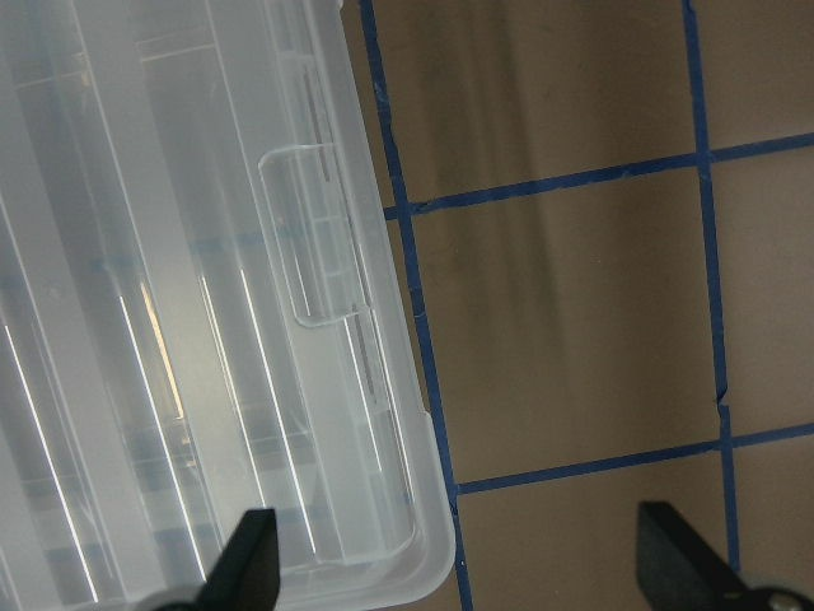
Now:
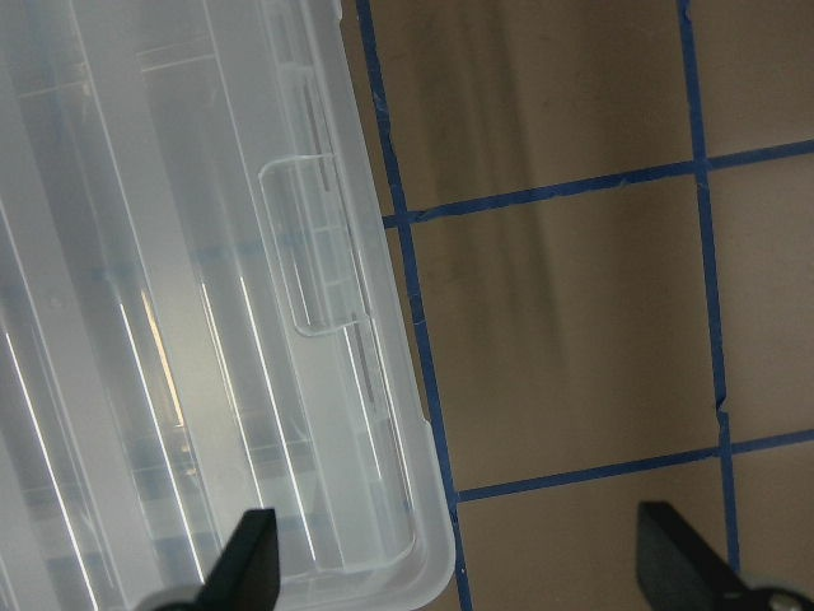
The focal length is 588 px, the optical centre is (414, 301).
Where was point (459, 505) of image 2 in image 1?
[459, 498]
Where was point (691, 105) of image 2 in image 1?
[694, 96]
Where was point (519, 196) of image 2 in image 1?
[520, 188]
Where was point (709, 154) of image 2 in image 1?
[711, 146]
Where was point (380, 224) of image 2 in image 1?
[381, 215]
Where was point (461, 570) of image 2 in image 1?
[460, 562]
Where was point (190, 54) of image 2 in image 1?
[189, 43]
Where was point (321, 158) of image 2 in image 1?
[321, 148]
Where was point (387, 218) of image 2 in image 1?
[388, 209]
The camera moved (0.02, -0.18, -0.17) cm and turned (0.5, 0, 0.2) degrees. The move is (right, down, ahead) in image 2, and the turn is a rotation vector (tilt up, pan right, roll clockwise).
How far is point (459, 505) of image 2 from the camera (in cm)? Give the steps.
Same point in image 1: (459, 498)
Lens distortion: small
With the camera's turn undone = (459, 498) rotated by (-0.5, 0, -0.2) degrees = (460, 504)
Shift in x = 460 - 459 = 1 px, too small to triangulate
Depth ≈ 50.3 cm
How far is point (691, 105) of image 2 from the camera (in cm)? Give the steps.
Same point in image 1: (694, 96)
Lens distortion: small
With the camera's turn undone = (694, 96) rotated by (-0.5, 0, -0.2) degrees = (692, 101)
Shift in y = 101 - 105 = -4 px, too small to triangulate
Depth ≈ 45.4 cm
